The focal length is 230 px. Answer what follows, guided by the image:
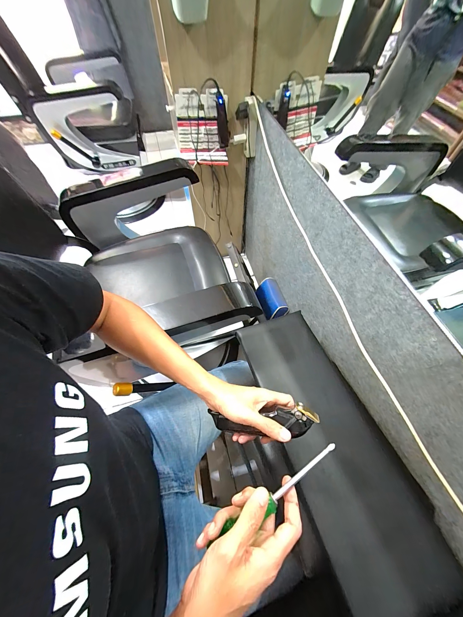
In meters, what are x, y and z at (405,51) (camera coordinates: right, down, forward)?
(1.020, -1.512, 1.348)

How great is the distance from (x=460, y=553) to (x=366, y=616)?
0.853 ft

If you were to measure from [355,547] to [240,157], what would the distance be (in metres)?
1.248

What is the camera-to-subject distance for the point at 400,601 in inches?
14.26

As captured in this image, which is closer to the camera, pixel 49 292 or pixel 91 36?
pixel 49 292

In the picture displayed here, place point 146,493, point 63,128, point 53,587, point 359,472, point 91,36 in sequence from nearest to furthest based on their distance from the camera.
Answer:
point 53,587 → point 146,493 → point 359,472 → point 63,128 → point 91,36

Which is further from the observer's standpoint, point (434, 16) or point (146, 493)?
point (434, 16)

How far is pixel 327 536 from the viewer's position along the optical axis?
40.3 cm

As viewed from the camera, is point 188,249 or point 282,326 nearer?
point 282,326

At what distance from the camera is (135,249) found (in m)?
0.869

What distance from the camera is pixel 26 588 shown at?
0.155m

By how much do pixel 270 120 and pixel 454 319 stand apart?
93.1 cm

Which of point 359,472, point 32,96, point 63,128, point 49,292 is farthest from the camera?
point 63,128

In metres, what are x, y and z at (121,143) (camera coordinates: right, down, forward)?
(-0.631, -0.946, 1.316)

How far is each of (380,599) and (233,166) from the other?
1.304 m

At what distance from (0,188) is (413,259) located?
1.277m

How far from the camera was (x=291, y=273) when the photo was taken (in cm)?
94.9

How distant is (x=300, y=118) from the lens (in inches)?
38.33

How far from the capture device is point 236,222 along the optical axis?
1.395m

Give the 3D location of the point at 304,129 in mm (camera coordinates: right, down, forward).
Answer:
(321, -790, 1011)

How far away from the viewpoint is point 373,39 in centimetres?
130.4

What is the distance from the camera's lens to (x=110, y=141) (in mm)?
1309

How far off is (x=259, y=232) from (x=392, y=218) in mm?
579
